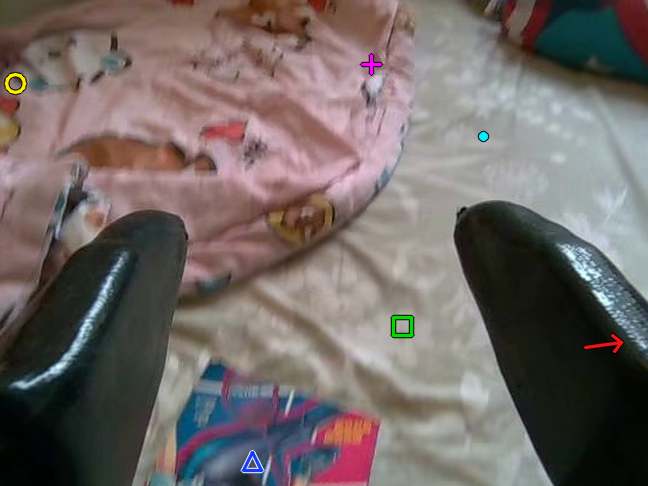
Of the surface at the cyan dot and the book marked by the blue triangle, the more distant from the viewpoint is the surface at the cyan dot.
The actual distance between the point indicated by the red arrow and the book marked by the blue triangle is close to thirty-one centimetres.
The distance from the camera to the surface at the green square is forty-three centimetres.
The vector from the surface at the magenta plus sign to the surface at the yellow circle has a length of fifty-one centimetres.
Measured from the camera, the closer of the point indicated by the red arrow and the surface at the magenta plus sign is the point indicated by the red arrow.
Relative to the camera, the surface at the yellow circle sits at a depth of sixty-one centimetres.
